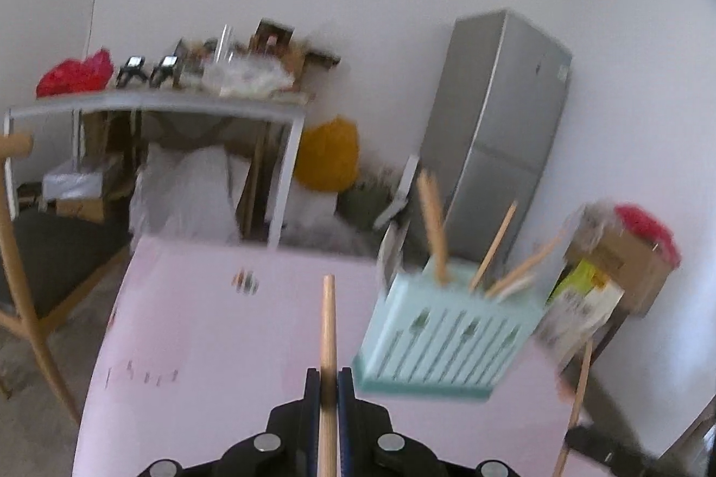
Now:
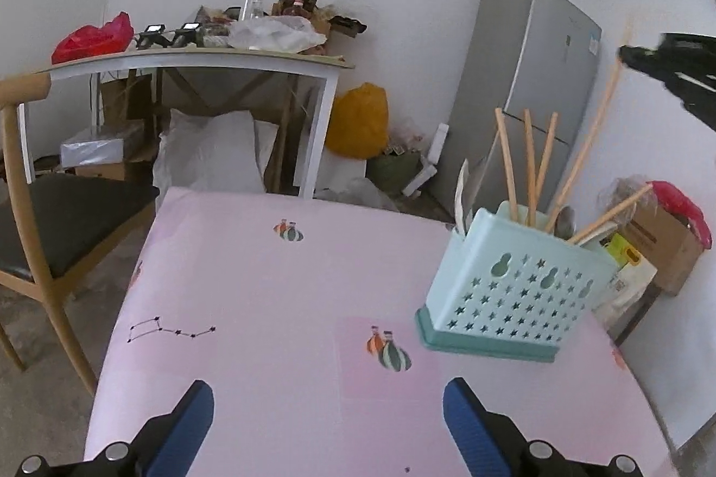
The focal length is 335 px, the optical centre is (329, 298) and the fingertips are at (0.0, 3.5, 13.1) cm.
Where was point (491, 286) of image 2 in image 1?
[413, 338]
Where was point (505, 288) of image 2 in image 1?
[428, 339]
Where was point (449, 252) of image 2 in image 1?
[377, 308]
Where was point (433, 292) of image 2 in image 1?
[366, 343]
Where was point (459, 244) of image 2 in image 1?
[383, 303]
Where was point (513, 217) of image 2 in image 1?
[437, 275]
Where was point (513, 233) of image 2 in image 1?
[430, 291]
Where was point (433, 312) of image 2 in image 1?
[365, 362]
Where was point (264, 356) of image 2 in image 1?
[219, 398]
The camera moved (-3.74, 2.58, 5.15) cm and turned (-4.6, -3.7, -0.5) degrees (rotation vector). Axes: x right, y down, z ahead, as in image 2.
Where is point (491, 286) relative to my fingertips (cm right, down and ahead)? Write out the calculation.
Match in image 1: (413, 338)
Lens distortion: too large to triangulate
Depth by eye ≈ 27.6 cm
Right of the camera ≈ 14.5 cm
Down from the camera ≈ -1.1 cm
From the fingertips = (right, down, depth) − fingertips = (14.5, -1.1, 27.6) − (0.0, 3.5, 13.1) = (14.5, -4.6, 14.5) cm
Is that point where the fingertips would close? no
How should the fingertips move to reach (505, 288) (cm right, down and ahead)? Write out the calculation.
Match in image 1: (428, 339)
Lens distortion: too large to triangulate
Depth by eye ≈ 27.3 cm
Right of the camera ≈ 15.9 cm
Down from the camera ≈ -0.8 cm
From the fingertips = (right, down, depth) − fingertips = (15.9, -0.8, 27.3) − (0.0, 3.5, 13.1) = (15.9, -4.3, 14.2) cm
Is that point where the fingertips would close? no
